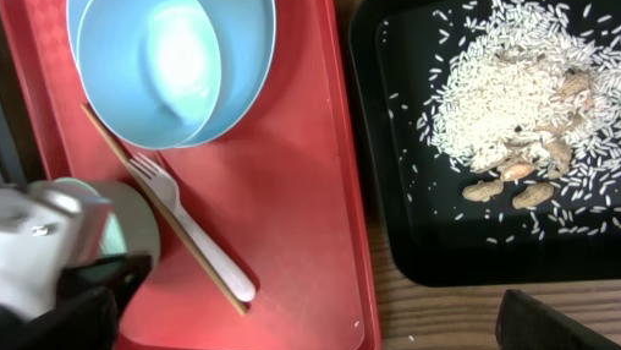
[request] What distance separates the surface at (446, 301) from the camera in cm? A rough figure will do. Spell it out.
[reply] thirty centimetres
[request] What's the range from the camera to the surface at (242, 209) in cm? A rough figure will do. Spell it out.
[reply] thirty-three centimetres
[request] Could you estimate how far the surface at (183, 43) is from the camera in cm? A rough figure will do. Spell it out.
[reply] thirty-one centimetres
[request] In this picture, how far from the camera is the surface at (108, 193) in cm? A rough figure will do. Spell it out.
[reply] thirty-three centimetres
[request] How far from the camera would you say the surface at (137, 346) is in cm? A rough figure will do. Spell it out.
[reply] forty-one centimetres
[request] What is the depth value of the surface at (566, 340) in cm? A rough figure will do. Spell it out.
[reply] seven centimetres
[request] Depth of the surface at (467, 342) from the viewer in cm? A rough figure will do. Spell it out.
[reply] thirty centimetres
[request] The surface at (242, 209) from the surface at (137, 346), distance in cm? A rough figure will do. Spell it out.
[reply] twenty-one centimetres
